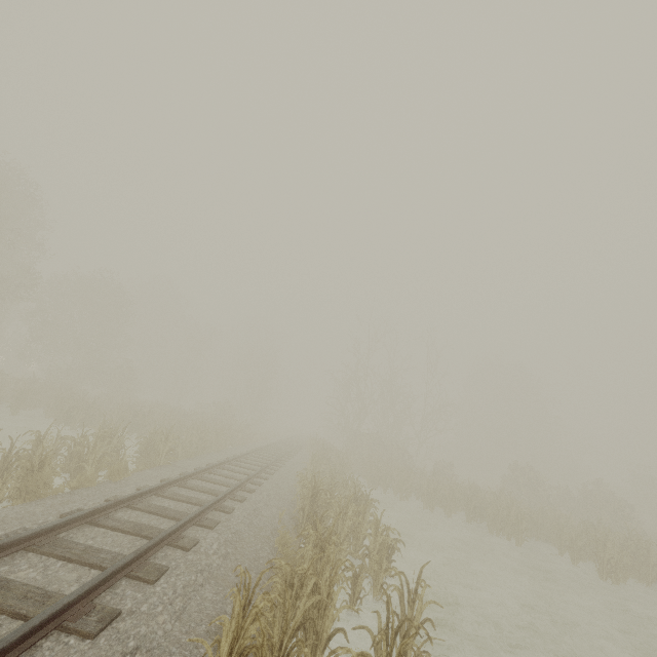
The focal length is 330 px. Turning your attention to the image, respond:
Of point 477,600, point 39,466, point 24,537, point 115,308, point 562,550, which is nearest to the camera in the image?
point 24,537

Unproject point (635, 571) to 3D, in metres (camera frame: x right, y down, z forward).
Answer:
(12.67, 10.01, 13.54)

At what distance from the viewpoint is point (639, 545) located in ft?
43.4

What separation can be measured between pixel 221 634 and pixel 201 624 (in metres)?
0.29

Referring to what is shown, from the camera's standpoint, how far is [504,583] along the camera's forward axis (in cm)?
1065

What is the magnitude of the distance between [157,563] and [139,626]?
4.95ft

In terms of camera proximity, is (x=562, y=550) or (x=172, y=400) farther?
(x=172, y=400)

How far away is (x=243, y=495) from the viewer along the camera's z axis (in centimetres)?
1016

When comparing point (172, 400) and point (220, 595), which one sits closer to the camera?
point (220, 595)

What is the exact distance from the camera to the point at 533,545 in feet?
51.9

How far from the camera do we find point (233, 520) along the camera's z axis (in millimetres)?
7887

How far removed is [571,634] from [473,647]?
3.55 m

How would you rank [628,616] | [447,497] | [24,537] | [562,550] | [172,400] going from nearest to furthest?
[24,537] < [628,616] < [562,550] < [447,497] < [172,400]

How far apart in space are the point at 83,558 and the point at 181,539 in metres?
1.66

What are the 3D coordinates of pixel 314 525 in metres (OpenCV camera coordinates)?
(-0.32, 4.59, 7.68)

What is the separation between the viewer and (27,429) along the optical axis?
16141 millimetres

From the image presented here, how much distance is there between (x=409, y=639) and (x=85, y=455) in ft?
36.8

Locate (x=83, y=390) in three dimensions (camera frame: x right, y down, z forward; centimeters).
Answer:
(-1785, 453, 2395)

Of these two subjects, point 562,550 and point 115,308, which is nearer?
point 562,550
